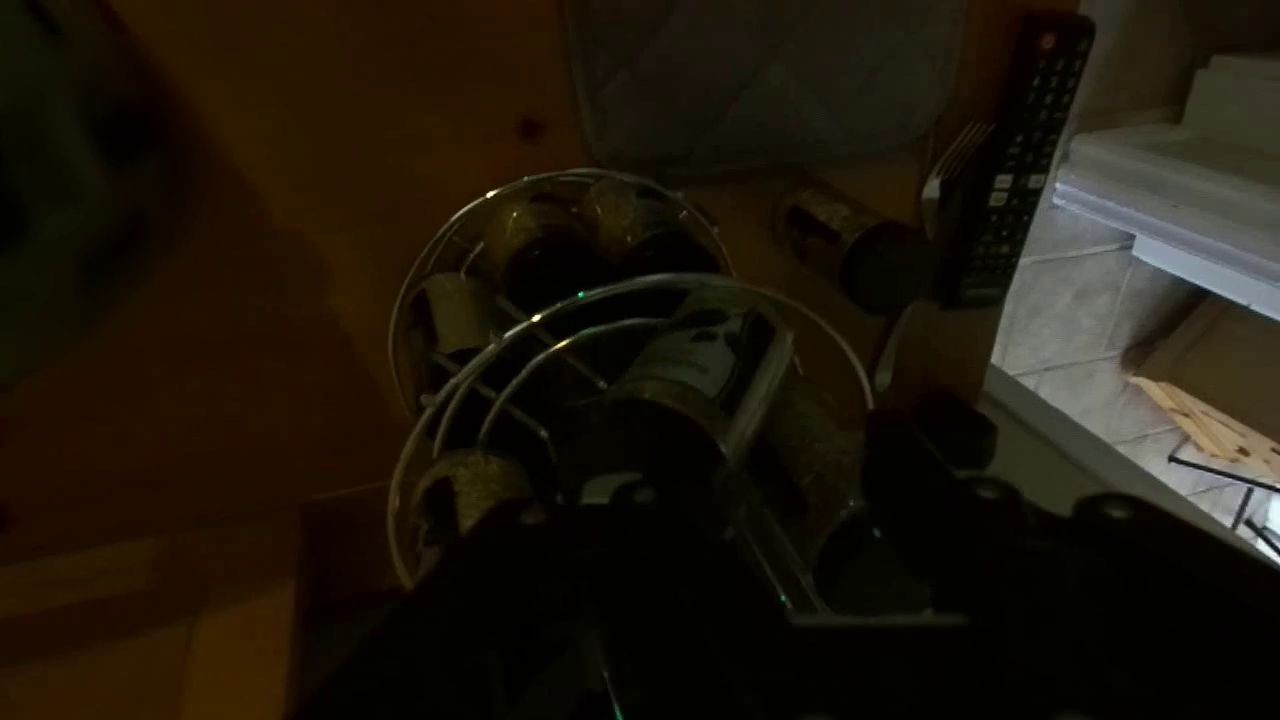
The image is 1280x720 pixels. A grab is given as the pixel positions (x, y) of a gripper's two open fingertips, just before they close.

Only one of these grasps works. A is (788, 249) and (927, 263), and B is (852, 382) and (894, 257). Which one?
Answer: A

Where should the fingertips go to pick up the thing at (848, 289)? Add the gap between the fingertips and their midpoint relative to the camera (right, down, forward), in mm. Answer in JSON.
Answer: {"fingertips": [[822, 306], [903, 195]], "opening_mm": 67, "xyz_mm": [110, -57, 374]}

